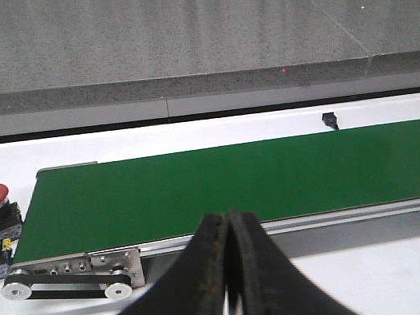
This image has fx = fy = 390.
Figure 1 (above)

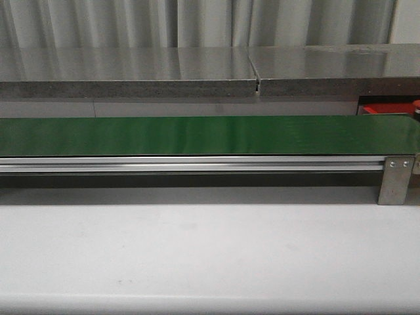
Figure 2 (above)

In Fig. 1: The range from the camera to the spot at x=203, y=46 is 75.4 centimeters.
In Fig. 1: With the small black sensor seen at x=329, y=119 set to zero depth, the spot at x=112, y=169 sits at -16.1 centimeters.
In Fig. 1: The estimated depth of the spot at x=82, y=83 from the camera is 66.0 centimeters.
